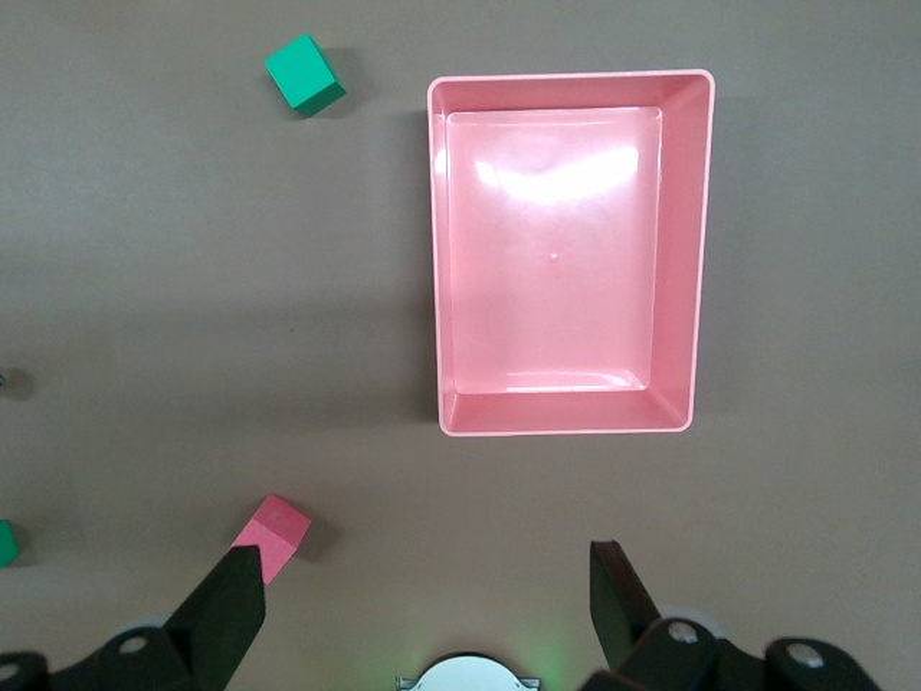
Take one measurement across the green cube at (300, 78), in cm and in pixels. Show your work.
True size ≈ 5.1 cm
Edge pixels: (281, 91), (327, 62)
Size in pixels = √((327 − 281)² + (91 − 62)²) = 54 px
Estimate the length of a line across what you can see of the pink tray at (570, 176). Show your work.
True size ≈ 32.4 cm
Edge pixels: (570, 74), (578, 431)
Size in pixels = √((578 − 570)² + (431 − 74)²) = 357 px
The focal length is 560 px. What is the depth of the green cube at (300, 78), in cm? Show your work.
Depth = focal length × true size ÷ size in pixels = 560 × 5.1 ÷ 54 = 52.9 cm
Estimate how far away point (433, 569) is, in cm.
68.5
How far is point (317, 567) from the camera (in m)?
0.688
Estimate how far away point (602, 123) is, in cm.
55.8
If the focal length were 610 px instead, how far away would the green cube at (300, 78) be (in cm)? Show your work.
Depth = focal length × true size ÷ size in pixels = 610 × 5.1 ÷ 54 = 57.6 cm
